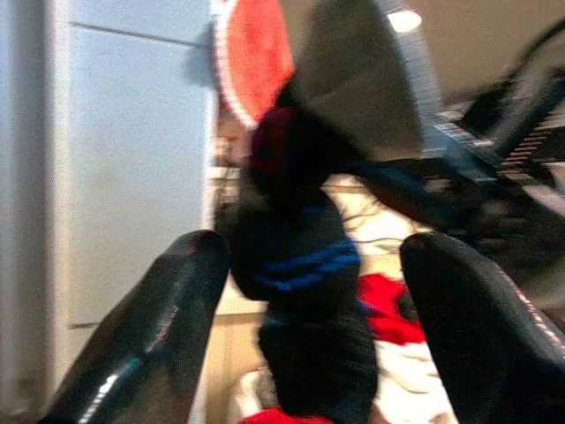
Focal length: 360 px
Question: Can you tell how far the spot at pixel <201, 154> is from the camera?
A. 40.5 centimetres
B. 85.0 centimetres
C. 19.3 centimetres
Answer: A. 40.5 centimetres

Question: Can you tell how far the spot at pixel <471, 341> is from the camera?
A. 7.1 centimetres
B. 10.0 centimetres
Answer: A. 7.1 centimetres

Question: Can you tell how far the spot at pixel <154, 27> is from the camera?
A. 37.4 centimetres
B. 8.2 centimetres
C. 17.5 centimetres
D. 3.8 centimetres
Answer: A. 37.4 centimetres

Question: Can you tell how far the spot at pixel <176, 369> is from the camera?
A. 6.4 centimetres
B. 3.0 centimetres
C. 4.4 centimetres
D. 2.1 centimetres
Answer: A. 6.4 centimetres

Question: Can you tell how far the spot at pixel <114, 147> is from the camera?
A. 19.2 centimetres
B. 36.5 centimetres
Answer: B. 36.5 centimetres

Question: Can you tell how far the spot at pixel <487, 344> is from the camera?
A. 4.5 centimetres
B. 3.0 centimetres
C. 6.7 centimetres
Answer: C. 6.7 centimetres

